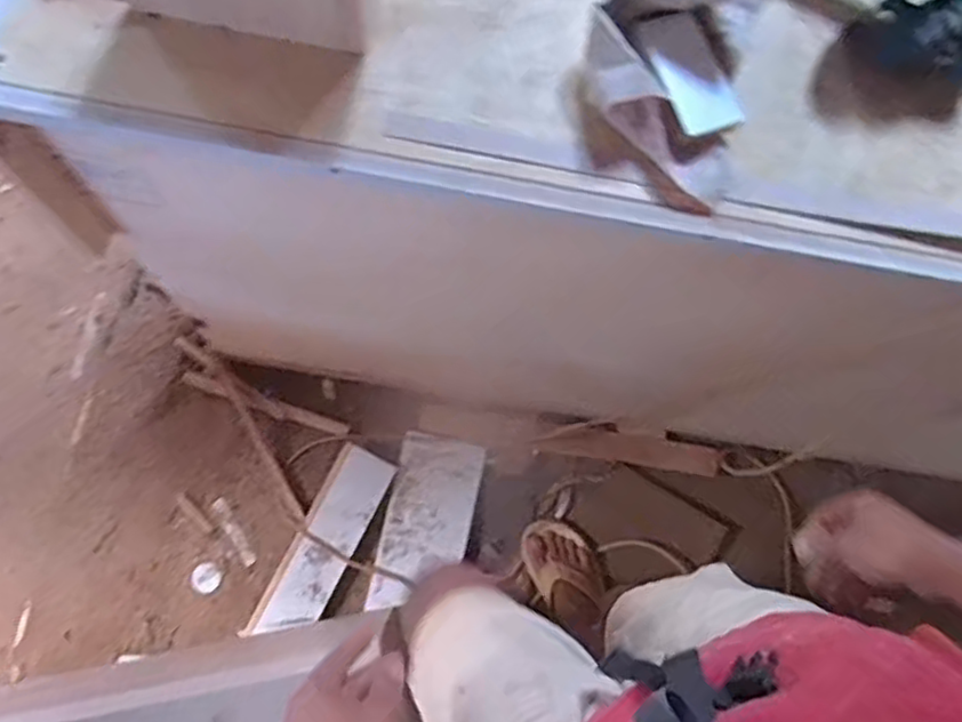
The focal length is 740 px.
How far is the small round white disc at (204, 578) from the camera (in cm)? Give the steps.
Edges: (205, 561), (205, 595)
True size ≈ 6.0 cm
Size in pixels = 595 − 561 = 34 px
Depth = focal length × true size ÷ size in pixels = 740 × 6.0 ÷ 34 = 130.6 cm
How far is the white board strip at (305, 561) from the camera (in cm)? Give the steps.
Edges: (370, 452), (271, 632)
True size ≈ 36.8 cm
Size in pixels = √((370 − 271)² + (632 − 452)²) = 205 px
Depth = focal length × true size ÷ size in pixels = 740 × 36.8 ÷ 205 = 132.8 cm
